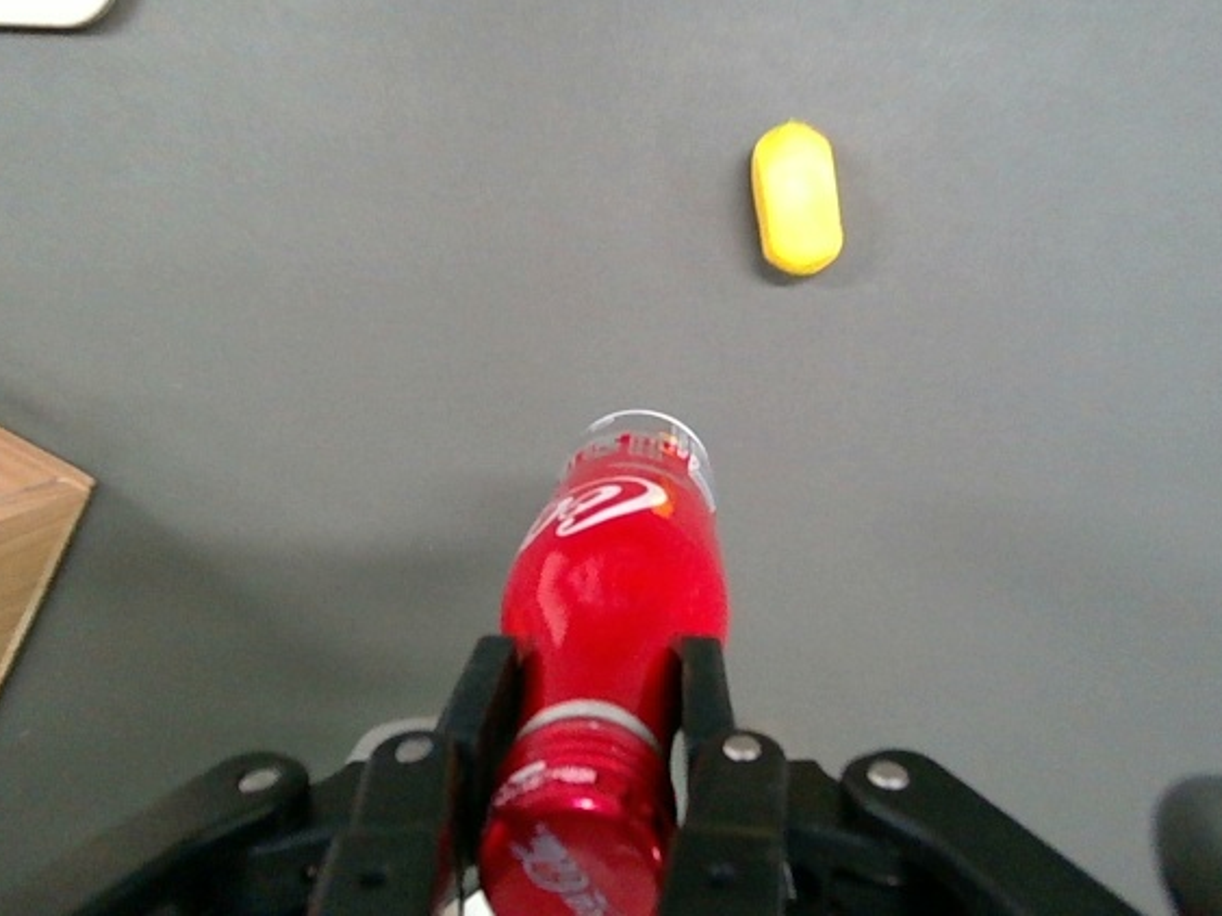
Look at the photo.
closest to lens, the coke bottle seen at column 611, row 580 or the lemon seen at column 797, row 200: The coke bottle.
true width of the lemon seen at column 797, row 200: 4.8 cm.
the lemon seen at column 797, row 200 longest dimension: 8.4 cm.
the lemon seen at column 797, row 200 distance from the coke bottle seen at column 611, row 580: 33.6 cm.
